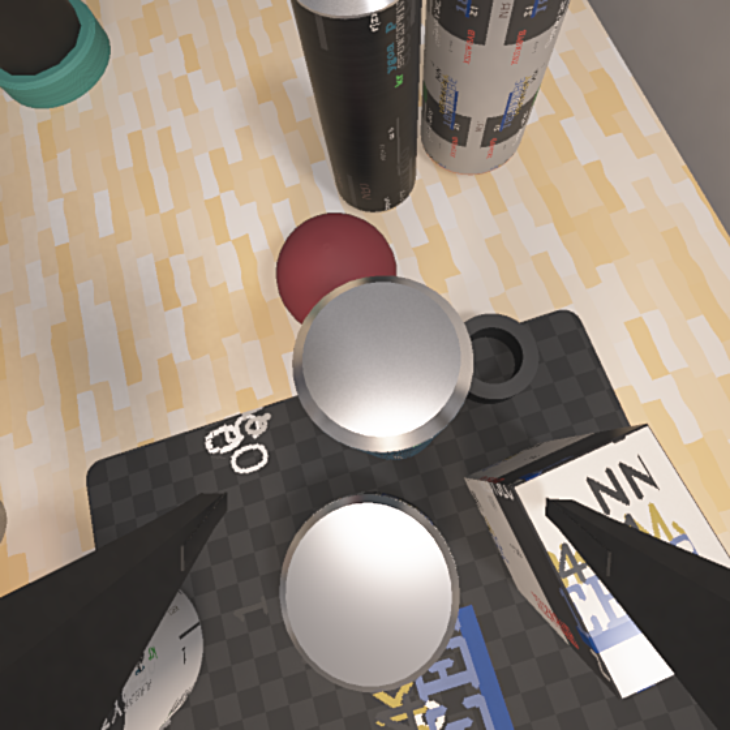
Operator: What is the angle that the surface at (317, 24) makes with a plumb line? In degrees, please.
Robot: 0 deg
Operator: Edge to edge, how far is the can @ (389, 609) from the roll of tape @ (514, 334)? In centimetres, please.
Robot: 6.7 cm
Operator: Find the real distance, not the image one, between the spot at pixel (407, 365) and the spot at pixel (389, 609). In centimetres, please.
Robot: 13.5 cm
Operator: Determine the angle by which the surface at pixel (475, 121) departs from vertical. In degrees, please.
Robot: 0 deg
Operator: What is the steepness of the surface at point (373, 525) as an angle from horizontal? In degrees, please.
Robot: 0 deg
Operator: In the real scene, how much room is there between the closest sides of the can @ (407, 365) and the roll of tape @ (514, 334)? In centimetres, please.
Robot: 1.1 cm
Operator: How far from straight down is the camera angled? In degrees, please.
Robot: 14 deg
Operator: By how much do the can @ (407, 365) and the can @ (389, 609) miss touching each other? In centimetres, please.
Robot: 1.8 cm
